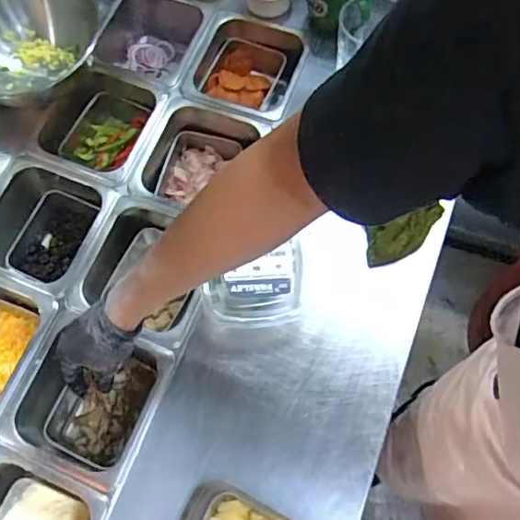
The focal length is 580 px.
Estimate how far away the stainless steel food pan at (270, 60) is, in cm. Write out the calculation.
Endpoints: (199, 47), (296, 80)
True size ~ 15.9 cm
Apparent size = sqrt((296 - 199)**2 + (80 - 47)**2) = 102 px
Distance = focal length * true size / apparent size = 580 * 15.9 / 102 = 90.4 cm
